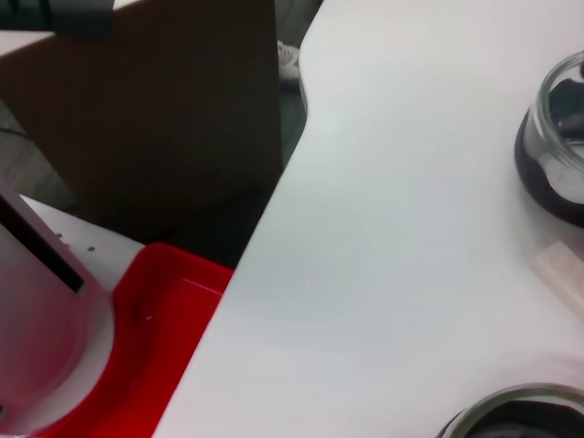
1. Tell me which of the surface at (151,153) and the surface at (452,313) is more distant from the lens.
the surface at (151,153)
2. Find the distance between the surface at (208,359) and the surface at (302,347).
1.6 inches
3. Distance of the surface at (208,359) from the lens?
9.2 inches
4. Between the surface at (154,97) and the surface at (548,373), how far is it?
24.1 inches
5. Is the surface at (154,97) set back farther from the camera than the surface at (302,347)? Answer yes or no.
yes
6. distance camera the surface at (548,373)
8.9 inches
